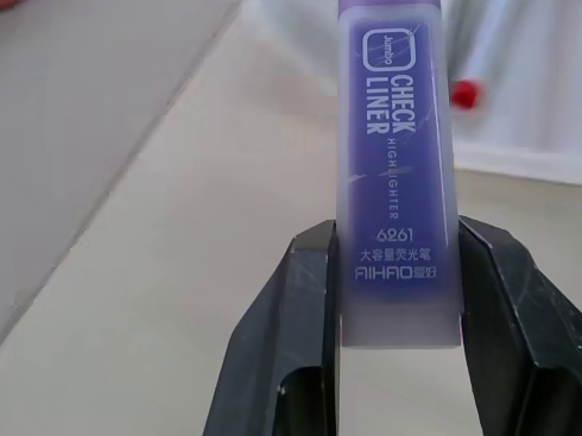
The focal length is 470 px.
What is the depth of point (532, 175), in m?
0.205
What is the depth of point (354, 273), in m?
0.084
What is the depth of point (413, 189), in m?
0.088
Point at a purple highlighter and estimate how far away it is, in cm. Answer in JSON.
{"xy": [397, 193], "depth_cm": 8.8}
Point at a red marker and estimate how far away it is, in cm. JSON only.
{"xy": [479, 70], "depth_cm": 22.7}
